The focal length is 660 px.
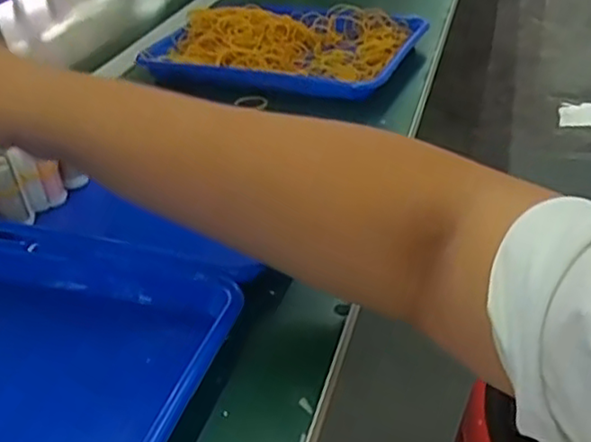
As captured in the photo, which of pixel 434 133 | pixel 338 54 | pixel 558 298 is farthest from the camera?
pixel 434 133

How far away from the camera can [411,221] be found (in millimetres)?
369

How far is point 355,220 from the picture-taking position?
380 millimetres

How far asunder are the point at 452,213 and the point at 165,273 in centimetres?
21.3

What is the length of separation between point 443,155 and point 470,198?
35 mm

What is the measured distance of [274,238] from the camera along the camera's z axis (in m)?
0.40

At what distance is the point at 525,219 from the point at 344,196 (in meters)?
0.10

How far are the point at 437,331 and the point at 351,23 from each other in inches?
24.63

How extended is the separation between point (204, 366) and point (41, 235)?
18.3 centimetres

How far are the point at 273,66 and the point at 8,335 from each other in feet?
1.60

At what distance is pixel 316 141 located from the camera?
1.271ft

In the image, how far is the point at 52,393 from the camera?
16.56 inches

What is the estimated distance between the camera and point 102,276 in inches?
18.78

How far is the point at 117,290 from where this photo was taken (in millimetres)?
469

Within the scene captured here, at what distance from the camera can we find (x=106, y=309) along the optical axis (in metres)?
0.46

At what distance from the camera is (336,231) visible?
1.266ft

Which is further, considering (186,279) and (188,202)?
(186,279)

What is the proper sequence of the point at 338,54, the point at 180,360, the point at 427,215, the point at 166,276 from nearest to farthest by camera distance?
1. the point at 427,215
2. the point at 180,360
3. the point at 166,276
4. the point at 338,54

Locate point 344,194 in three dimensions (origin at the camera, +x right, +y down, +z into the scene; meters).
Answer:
(0.028, -0.015, 0.380)

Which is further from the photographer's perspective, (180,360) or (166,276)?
(166,276)

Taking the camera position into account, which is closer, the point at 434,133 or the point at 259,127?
the point at 259,127

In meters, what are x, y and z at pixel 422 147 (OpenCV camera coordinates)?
(0.074, -0.043, 0.386)

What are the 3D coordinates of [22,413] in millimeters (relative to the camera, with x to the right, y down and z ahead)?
(-172, 121, 410)
